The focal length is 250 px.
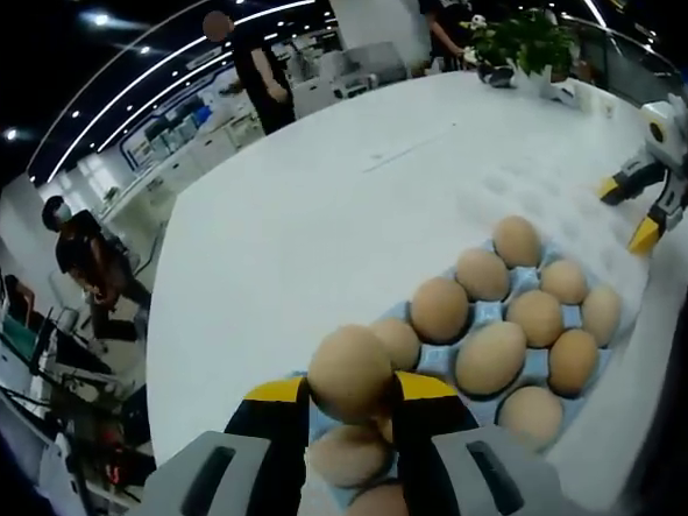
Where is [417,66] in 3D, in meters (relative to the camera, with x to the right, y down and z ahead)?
(0.775, -2.028, 1.957)

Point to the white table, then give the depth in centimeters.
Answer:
(303, 223), 34.3 centimeters

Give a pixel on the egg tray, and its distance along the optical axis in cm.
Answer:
(446, 361), 13.0 cm

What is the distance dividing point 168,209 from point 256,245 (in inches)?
135.55

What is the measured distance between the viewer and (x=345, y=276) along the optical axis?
0.254 meters

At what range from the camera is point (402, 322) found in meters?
0.151

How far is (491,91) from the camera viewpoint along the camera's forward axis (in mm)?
576

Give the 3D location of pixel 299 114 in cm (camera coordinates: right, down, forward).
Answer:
(-47.0, -152.0, 228.1)

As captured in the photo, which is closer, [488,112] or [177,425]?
[177,425]

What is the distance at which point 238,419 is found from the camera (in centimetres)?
6.4

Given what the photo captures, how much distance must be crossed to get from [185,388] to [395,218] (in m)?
0.324

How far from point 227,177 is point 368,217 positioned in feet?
1.711

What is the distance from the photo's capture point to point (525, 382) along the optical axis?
0.103 m

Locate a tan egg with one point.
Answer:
(349, 370)

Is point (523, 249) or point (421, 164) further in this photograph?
point (421, 164)

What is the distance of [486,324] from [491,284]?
3.1 centimetres

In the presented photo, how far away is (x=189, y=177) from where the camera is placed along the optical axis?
6.748 ft

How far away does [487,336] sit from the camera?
0.391ft

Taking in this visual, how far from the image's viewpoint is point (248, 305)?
269 millimetres

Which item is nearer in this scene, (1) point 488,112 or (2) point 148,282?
(1) point 488,112
